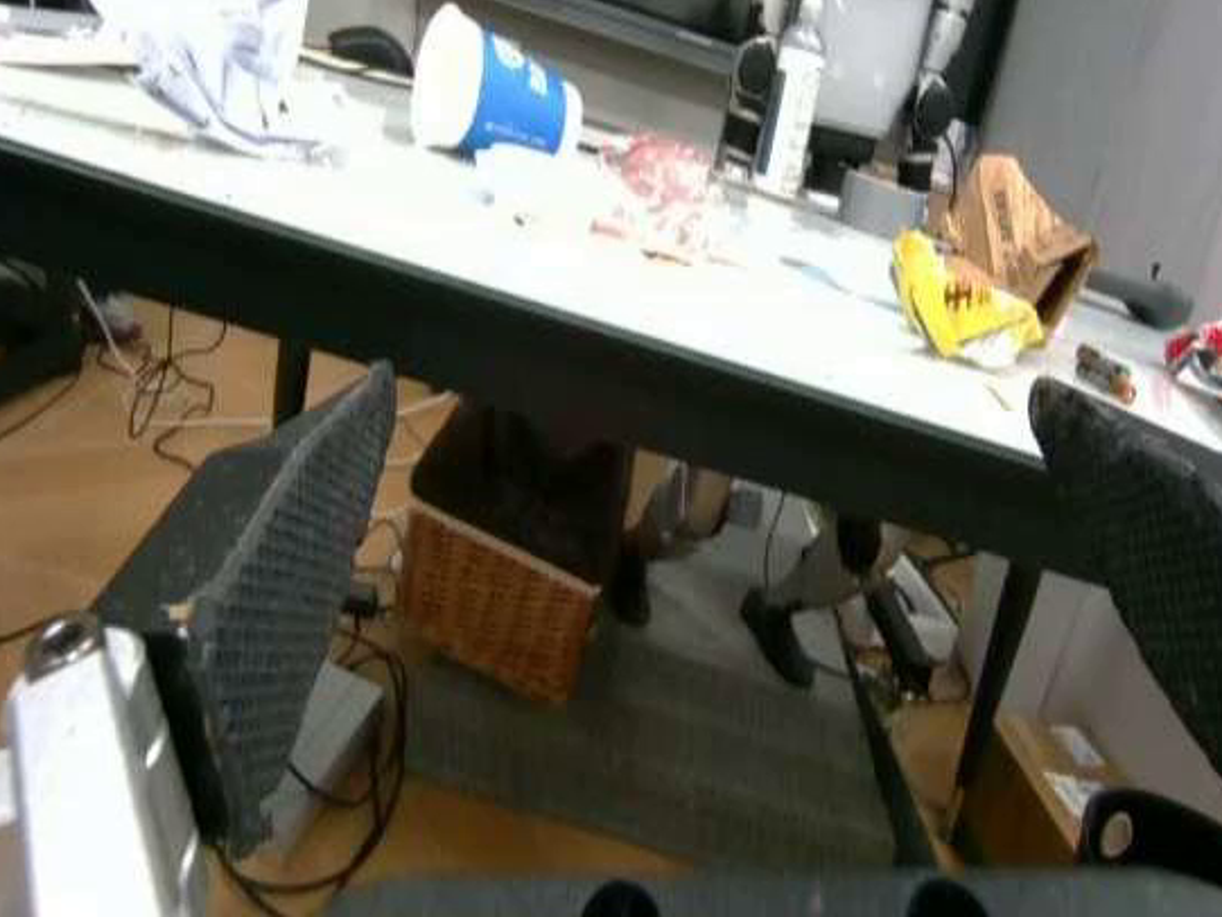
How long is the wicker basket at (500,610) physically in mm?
294mm
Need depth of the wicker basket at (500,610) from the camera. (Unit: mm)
1127mm
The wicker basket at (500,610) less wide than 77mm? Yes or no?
No
